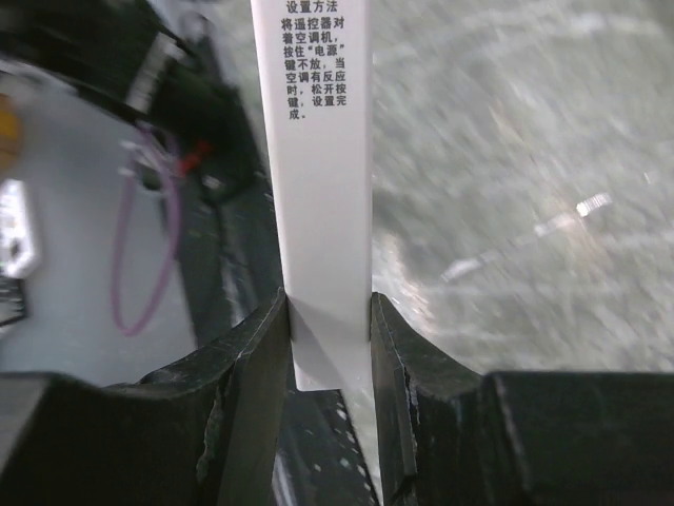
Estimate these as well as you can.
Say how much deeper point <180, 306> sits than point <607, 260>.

0.142 m.

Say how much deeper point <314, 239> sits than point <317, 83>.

0.021 m.

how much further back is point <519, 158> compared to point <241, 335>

0.177 m.

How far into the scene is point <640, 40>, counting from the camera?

0.259 m.

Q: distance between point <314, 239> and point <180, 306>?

0.303 m.

